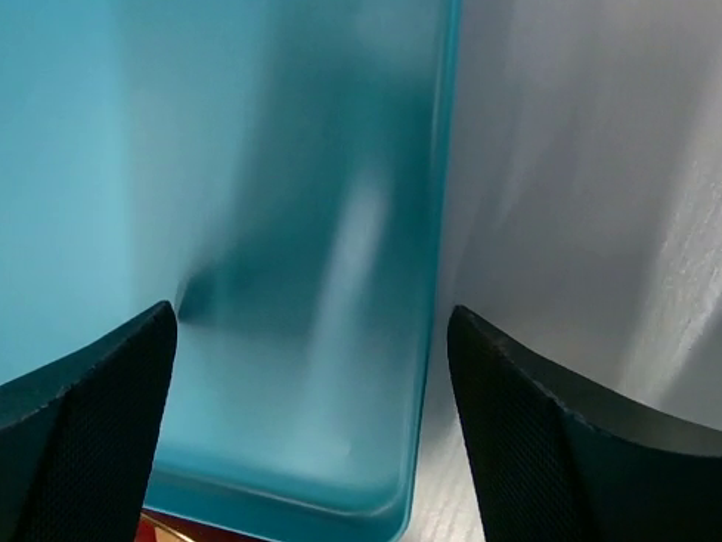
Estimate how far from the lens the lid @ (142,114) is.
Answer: 14.0 centimeters
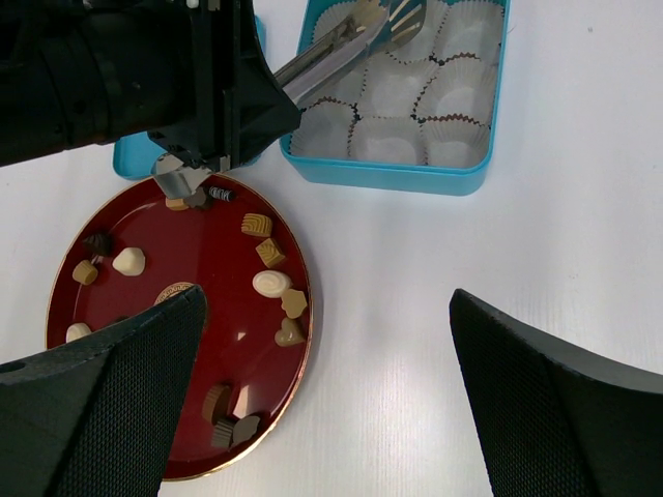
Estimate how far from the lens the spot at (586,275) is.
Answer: 33.6 centimeters
